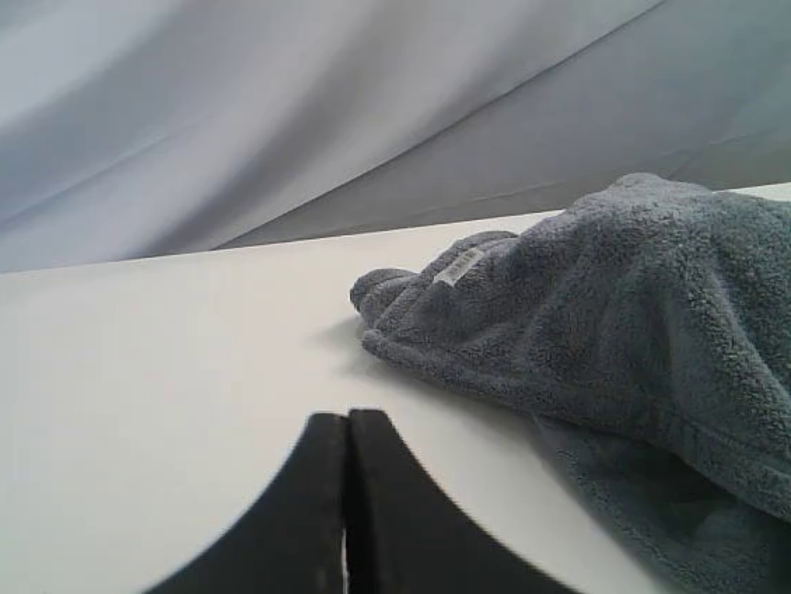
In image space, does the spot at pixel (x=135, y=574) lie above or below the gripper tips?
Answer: below
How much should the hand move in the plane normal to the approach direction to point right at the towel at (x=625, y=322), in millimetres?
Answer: right 136 millimetres; down 53 millimetres
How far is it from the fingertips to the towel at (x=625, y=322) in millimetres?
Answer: about 255 millimetres
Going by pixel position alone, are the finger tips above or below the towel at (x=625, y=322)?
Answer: below
